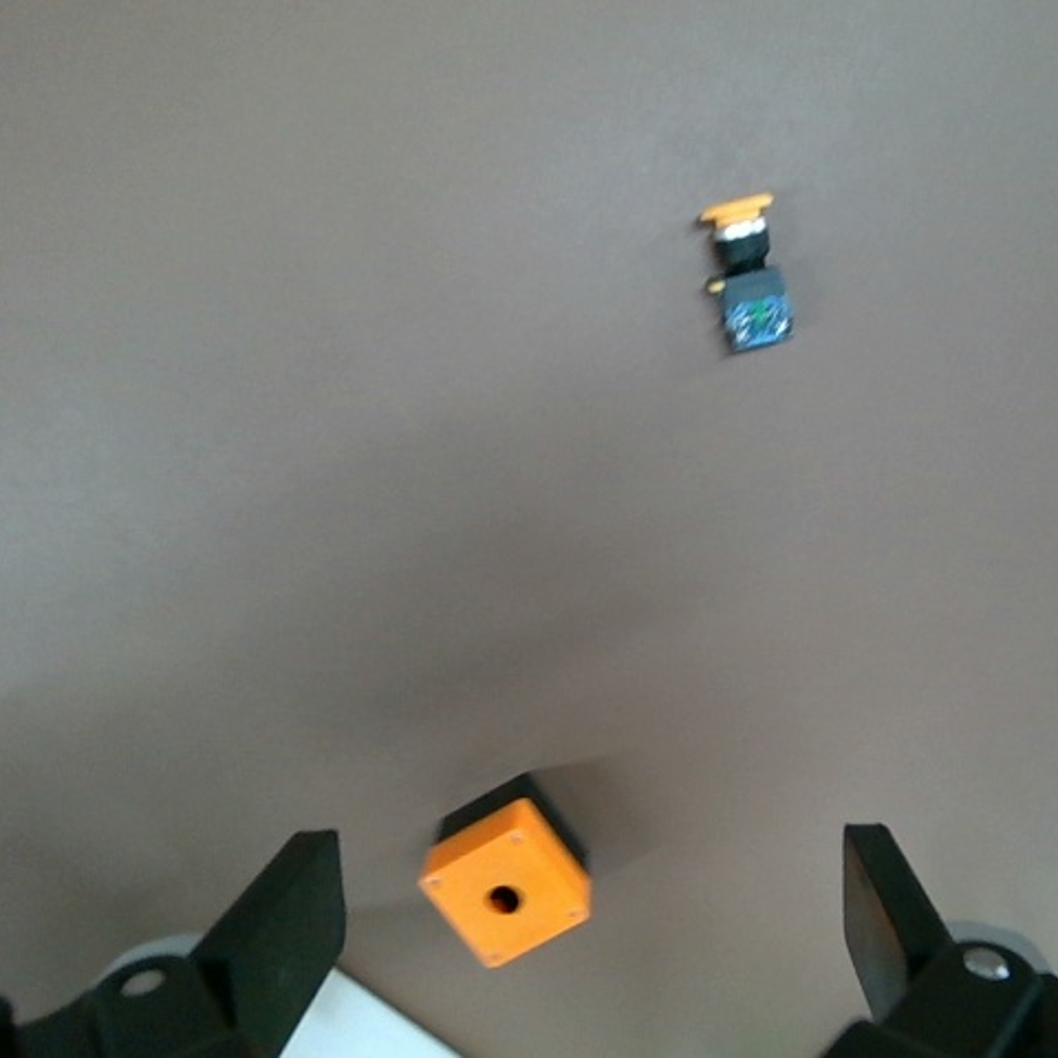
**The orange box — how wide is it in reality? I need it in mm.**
94 millimeters

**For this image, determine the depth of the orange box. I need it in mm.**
509 millimeters

